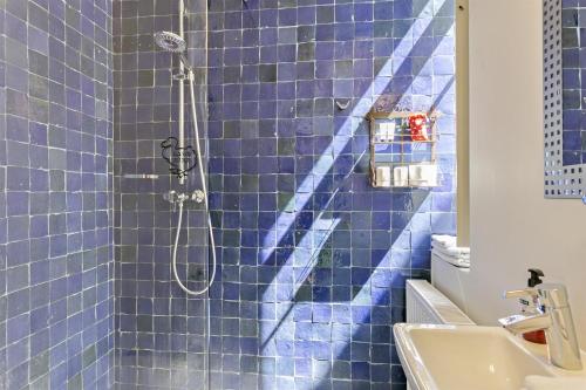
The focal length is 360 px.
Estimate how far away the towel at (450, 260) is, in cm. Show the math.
Endpoints: (432, 254), (469, 259)
Real size ~ 17.6 cm
Size in the image = sqrt((469 - 432)**2 + (259 - 254)**2) = 37 px
Depth = focal length * real size / size in the image = 360 * 17.6 / 37 = 171.2 cm
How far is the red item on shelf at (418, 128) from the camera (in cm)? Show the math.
Endpoints: (418, 113), (418, 141)
Real size ~ 16.8 cm
Size in the image = 141 - 113 = 28 px
Depth = focal length * real size / size in the image = 360 * 16.8 / 28 = 216.0 cm
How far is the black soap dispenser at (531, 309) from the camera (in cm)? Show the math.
Endpoints: (531, 268), (533, 343)
Real size ~ 18.9 cm
Size in the image = sqrt((533 - 531)**2 + (343 - 268)**2) = 75 px
Depth = focal length * real size / size in the image = 360 * 18.9 / 75 = 90.7 cm
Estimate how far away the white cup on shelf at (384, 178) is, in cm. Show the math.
Endpoints: (383, 166), (383, 187)
Real size ~ 12.7 cm
Size in the image = 187 - 166 = 21 px
Depth = focal length * real size / size in the image = 360 * 12.7 / 21 = 217.7 cm
